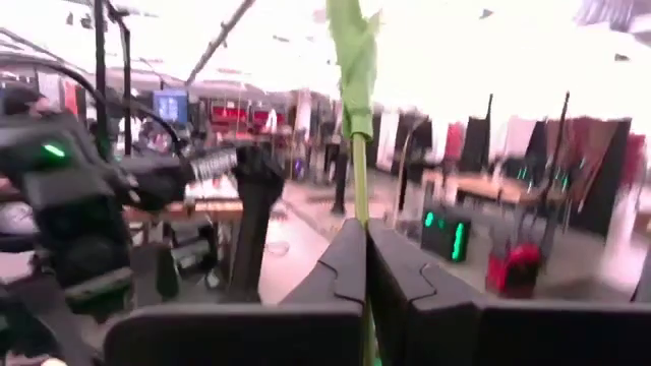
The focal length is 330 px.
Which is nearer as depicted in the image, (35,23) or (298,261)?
(298,261)

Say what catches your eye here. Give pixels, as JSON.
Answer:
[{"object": "green flower stem", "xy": [358, 174]}]

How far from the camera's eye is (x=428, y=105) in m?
4.47

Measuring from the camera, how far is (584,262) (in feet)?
11.63

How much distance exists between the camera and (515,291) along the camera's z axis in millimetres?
2797

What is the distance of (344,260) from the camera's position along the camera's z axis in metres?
0.07

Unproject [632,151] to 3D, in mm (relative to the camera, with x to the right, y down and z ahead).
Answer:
(3651, -332, 3870)

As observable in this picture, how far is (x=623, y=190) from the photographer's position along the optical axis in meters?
3.94

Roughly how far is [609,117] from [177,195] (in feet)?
16.43

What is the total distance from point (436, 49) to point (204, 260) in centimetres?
458.4

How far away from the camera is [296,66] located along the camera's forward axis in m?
5.23

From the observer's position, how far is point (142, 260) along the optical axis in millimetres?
244

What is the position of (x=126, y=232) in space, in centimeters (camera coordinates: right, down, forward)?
(-15.8, 4.2, 26.2)

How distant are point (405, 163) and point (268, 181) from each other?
3.79 metres

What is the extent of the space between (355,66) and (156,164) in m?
0.31

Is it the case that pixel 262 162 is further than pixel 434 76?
No

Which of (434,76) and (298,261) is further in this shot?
(434,76)

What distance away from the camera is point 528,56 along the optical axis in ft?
12.90
